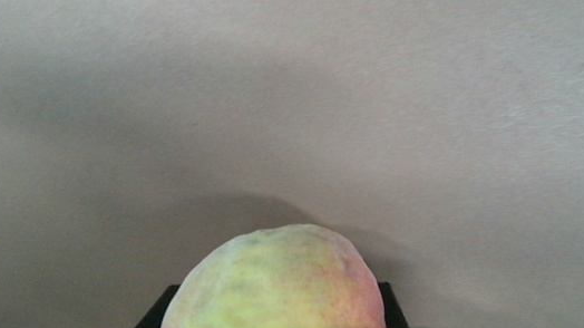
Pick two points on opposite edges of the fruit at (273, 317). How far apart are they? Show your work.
Actual size ~ 6.2 cm
Edge pixels: (164, 317), (382, 317)
Size in the image = 382 - 164 = 218 px
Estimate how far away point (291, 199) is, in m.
0.171
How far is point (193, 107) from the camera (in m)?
0.171
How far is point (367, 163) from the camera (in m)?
0.166
